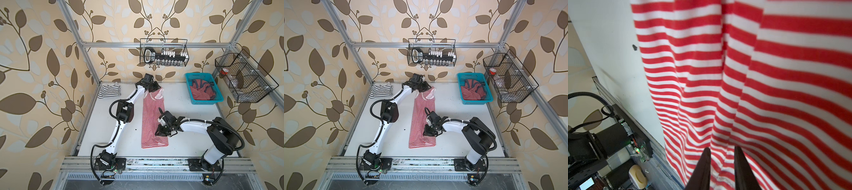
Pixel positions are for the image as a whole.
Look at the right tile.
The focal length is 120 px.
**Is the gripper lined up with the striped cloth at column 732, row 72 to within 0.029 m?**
No

